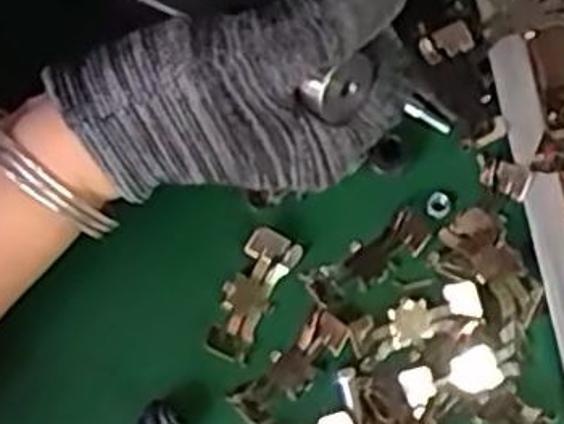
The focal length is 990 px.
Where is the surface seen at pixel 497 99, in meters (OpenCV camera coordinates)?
(0.089, -0.046, 0.408)

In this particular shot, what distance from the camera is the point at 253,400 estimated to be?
1.249 feet

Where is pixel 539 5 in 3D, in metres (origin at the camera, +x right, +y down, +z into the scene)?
(0.107, -0.085, 0.414)

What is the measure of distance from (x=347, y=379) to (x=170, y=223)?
9.5 centimetres

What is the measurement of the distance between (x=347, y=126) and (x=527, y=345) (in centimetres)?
12.3

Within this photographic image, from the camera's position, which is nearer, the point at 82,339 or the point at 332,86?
the point at 332,86

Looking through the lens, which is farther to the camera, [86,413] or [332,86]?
[86,413]

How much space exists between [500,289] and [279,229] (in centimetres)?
9.1

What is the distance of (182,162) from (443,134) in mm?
131

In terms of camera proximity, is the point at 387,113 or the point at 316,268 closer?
the point at 387,113

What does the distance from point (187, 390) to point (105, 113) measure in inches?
4.85

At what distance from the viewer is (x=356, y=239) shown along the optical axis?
0.399 metres

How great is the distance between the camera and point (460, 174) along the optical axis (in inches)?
15.93

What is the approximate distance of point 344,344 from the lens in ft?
1.252

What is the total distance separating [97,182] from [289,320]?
104 mm

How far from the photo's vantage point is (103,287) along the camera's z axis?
39.6 cm

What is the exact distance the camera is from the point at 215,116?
313 millimetres

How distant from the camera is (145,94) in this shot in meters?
0.312

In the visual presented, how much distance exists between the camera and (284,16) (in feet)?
1.001

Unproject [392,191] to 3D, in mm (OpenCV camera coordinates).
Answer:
(45, -9, 404)

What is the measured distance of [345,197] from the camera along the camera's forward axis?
403 millimetres
